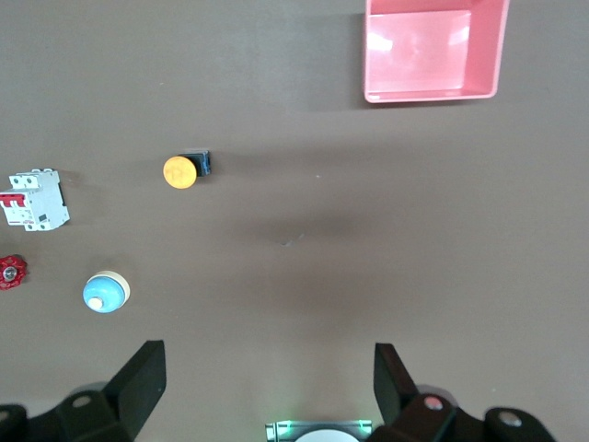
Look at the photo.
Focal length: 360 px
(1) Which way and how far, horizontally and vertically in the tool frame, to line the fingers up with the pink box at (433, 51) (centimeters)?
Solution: Move the gripper 18.4 cm to the right and 23.9 cm up.
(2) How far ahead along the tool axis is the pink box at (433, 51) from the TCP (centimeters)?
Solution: Roughly 30.4 cm ahead of the tips.
